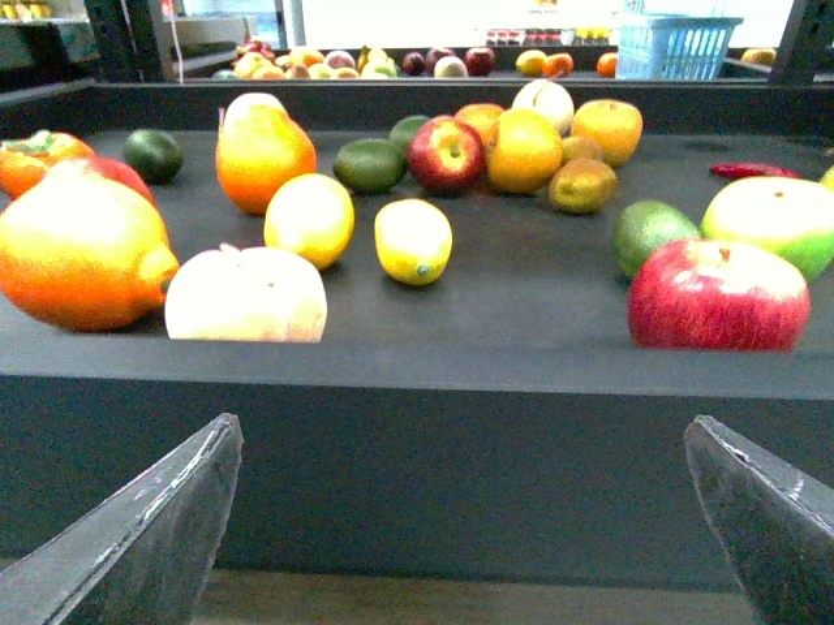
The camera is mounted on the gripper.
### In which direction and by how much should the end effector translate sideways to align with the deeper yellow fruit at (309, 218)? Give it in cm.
8.7 left

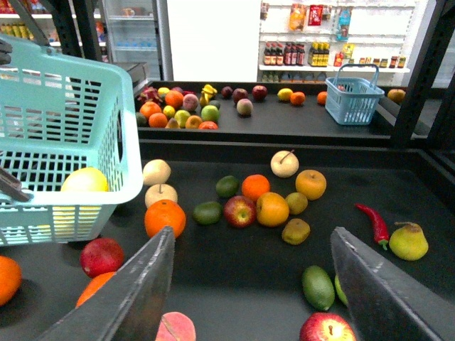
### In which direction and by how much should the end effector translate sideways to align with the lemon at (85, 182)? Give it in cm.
22.8 left

